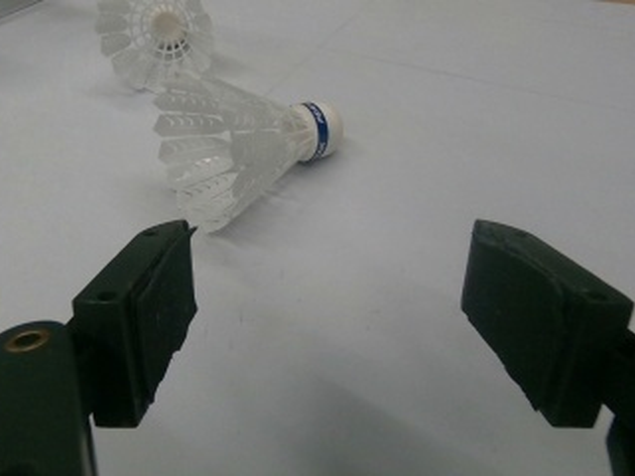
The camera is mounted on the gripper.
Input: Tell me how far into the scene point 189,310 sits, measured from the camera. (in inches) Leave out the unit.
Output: 3.9
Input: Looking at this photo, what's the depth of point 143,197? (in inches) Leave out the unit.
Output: 8.1
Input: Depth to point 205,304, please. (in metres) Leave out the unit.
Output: 0.164
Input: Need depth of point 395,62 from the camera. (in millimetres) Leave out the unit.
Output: 295
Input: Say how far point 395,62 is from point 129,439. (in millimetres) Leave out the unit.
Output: 269
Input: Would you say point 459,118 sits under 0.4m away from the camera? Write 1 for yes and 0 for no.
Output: 1
